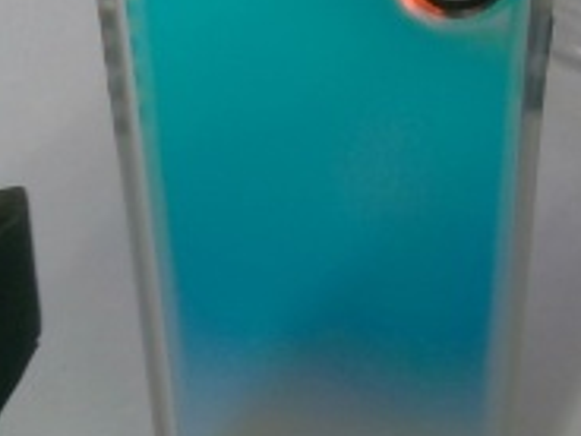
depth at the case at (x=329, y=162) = 11.7 cm
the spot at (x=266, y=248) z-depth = 12.6 cm
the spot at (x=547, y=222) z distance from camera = 20.2 cm
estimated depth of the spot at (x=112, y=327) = 19.8 cm
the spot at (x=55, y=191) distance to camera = 23.1 cm
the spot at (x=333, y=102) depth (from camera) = 11.3 cm
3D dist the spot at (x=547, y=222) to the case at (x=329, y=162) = 10.8 cm
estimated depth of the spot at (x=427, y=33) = 10.7 cm
